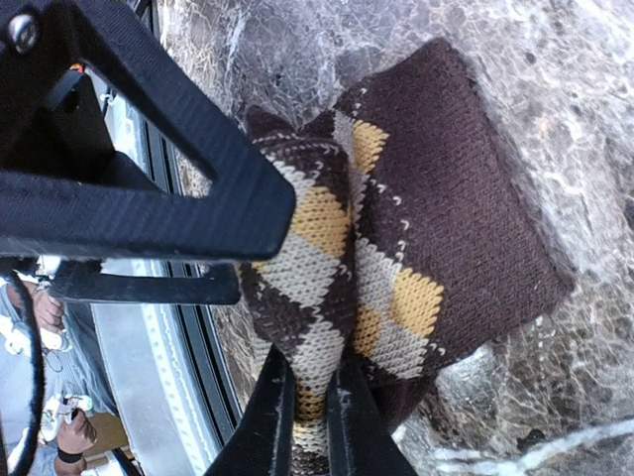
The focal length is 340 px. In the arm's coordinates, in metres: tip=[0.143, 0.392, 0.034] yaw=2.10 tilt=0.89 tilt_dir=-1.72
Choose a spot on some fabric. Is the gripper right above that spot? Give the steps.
Fabric: pixel (414, 258)
Going straight down, the gripper lands at: (369, 333)
Gap right in the image ≈ 0.019 m
Gap up in the image ≈ 0.026 m
Image right, in the arm's axes = (cos(yaw), sin(yaw)) = (cos(2.10), sin(2.10)) = (-0.505, 0.863)
Image up, in the arm's axes = (-sin(yaw), cos(yaw)) = (-0.863, -0.505)
Move = gap right * image right + gap up * image up = 0.019 * (-0.505, 0.863) + 0.026 * (-0.863, -0.505) = (-0.032, 0.003) m
New position = tip + move = (0.143, 0.392) + (-0.032, 0.003) = (0.111, 0.395) m
Distance to move = sqrt((-0.032)^2 + 0.003^2) = 0.032 m
Lined up (within 0.02 m)? 0.032 >= 0.02, so no
